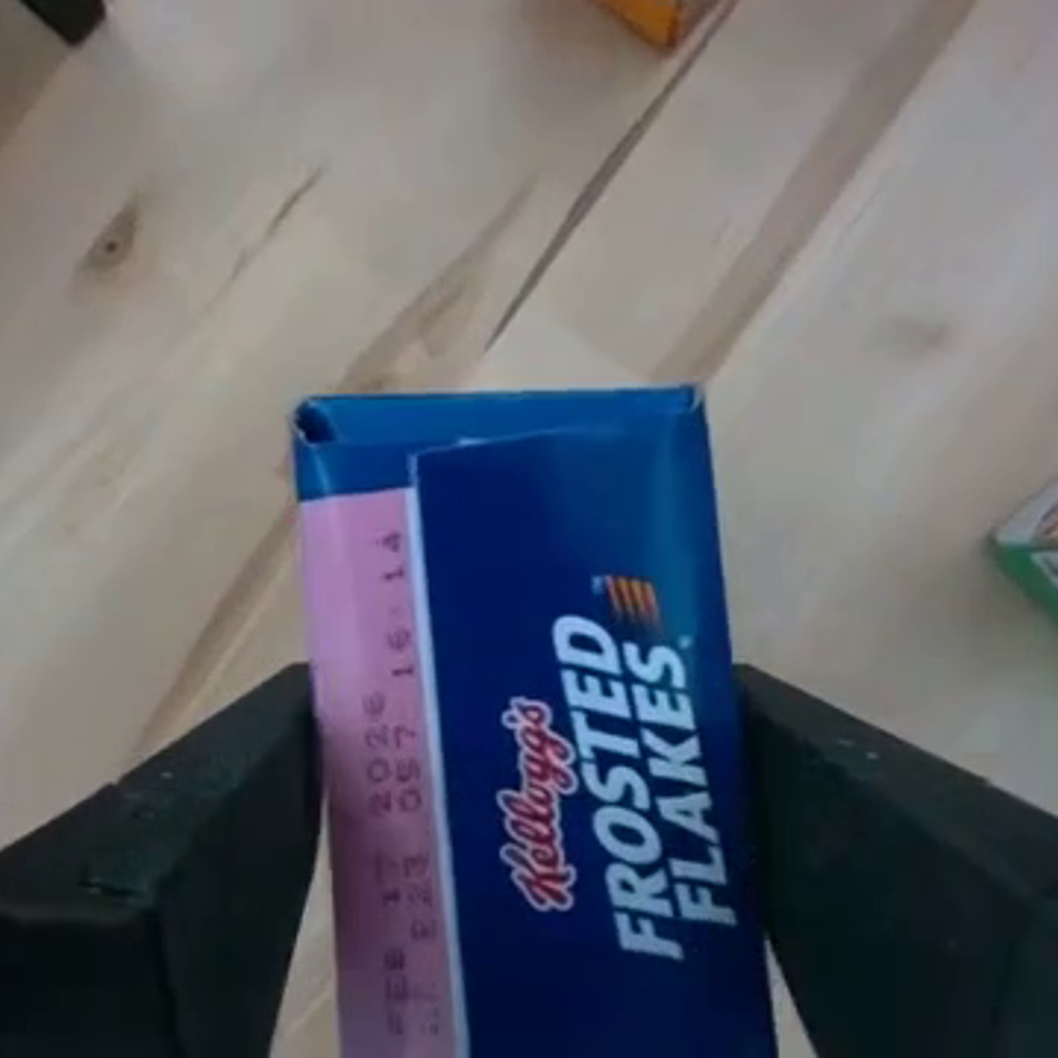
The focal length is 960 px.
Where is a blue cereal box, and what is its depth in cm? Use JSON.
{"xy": [527, 695], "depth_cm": 8.6}
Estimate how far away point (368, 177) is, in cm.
21.3
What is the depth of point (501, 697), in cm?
8.6
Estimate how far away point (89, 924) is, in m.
0.051
